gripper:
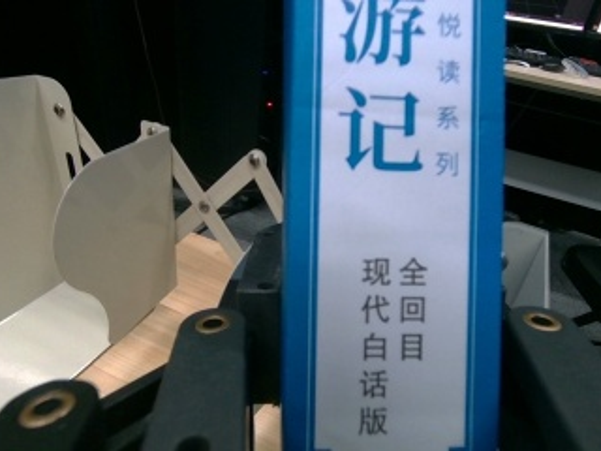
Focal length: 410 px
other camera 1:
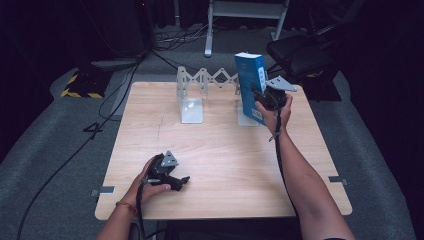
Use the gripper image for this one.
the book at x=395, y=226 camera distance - 6.0 centimeters.
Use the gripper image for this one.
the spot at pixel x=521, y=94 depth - 159.8 centimeters.
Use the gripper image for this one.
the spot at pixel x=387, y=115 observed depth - 5.9 centimeters.
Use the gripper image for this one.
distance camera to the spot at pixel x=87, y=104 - 128.3 centimeters.
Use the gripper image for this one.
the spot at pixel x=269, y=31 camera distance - 134.3 centimeters.
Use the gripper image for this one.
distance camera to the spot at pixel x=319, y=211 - 6.0 centimeters.
